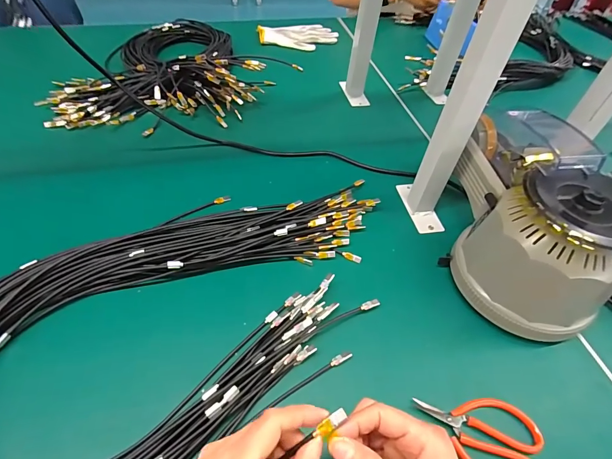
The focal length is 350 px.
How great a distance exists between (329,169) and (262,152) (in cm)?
11.6

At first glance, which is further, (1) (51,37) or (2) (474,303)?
(1) (51,37)

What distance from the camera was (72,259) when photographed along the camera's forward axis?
39.9cm

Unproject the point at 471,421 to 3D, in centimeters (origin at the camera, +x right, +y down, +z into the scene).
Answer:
(15.7, 18.2, 33.1)

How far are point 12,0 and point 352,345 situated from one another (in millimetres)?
1568

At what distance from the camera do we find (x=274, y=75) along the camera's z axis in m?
0.777

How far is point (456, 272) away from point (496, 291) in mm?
48

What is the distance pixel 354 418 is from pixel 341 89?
665 mm

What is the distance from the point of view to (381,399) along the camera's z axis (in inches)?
13.68

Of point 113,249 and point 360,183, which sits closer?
point 113,249

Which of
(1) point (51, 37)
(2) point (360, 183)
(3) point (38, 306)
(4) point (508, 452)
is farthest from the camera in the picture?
(1) point (51, 37)

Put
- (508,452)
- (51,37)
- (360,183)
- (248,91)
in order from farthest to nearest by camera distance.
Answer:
(51,37), (248,91), (360,183), (508,452)

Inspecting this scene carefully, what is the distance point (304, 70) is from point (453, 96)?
1.672 feet

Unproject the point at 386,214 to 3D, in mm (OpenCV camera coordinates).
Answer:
(117, -22, 510)

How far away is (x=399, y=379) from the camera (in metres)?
0.368

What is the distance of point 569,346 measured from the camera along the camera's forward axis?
392 millimetres

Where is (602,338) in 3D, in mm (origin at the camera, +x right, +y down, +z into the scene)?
(336, 123, 396)

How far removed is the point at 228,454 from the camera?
8.07 inches

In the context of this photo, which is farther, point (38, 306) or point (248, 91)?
point (248, 91)

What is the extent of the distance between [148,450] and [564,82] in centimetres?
109.5

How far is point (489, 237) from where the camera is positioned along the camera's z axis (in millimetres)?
405

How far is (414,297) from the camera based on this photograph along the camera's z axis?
43.2 cm

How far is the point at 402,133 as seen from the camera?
702mm
